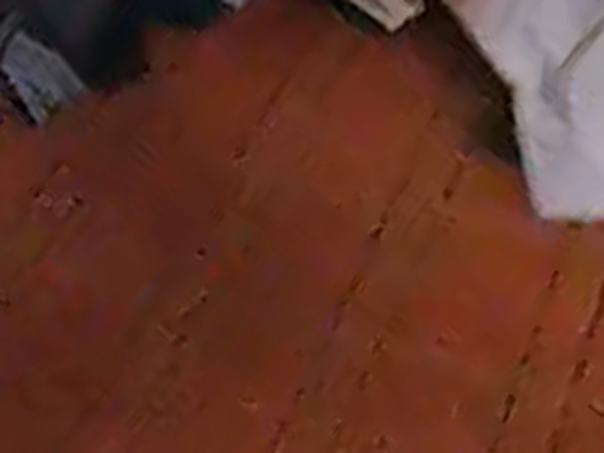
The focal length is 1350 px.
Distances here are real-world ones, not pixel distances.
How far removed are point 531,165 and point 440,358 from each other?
18.0cm

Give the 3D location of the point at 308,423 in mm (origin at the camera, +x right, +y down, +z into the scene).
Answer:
(3, 97, 673)

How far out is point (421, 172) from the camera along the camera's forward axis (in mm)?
798

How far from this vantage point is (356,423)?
0.675 meters

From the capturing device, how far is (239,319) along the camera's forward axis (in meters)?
0.716

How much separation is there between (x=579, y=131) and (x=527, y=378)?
0.191 metres

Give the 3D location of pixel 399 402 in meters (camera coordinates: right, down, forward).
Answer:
(0.049, 0.089, 0.687)

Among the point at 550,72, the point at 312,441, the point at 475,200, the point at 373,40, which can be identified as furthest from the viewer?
the point at 373,40

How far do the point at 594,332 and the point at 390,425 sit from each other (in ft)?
0.413

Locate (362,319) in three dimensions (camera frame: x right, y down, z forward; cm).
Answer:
(3.2, 5.0, 72.2)

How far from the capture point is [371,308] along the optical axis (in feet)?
2.388

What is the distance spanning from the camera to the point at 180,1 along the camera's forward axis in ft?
2.771

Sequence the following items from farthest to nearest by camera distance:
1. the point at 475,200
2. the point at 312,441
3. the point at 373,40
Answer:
1. the point at 373,40
2. the point at 475,200
3. the point at 312,441

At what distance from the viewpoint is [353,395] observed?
0.688 meters

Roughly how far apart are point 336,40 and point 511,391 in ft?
0.923

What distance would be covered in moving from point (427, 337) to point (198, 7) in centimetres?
27.5

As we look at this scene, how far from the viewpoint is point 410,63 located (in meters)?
0.859

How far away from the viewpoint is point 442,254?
75.6 centimetres

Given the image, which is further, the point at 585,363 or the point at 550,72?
the point at 585,363

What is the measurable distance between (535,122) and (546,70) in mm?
25

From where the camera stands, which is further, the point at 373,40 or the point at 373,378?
the point at 373,40

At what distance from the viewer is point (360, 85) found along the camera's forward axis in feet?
2.760

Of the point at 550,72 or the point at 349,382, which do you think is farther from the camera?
the point at 349,382
